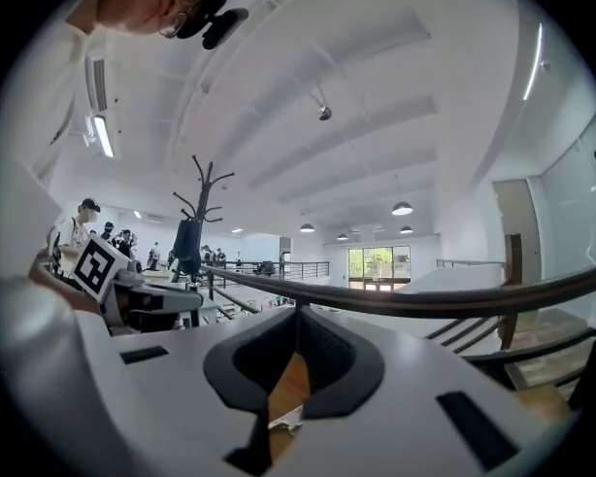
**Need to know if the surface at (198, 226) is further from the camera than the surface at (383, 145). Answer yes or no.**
no

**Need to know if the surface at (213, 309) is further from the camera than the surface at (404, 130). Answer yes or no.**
no

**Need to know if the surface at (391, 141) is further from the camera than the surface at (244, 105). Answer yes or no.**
yes

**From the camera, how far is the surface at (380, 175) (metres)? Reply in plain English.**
Looks like 3.91 metres.

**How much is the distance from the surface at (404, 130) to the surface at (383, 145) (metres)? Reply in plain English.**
I'd say 0.61 metres.

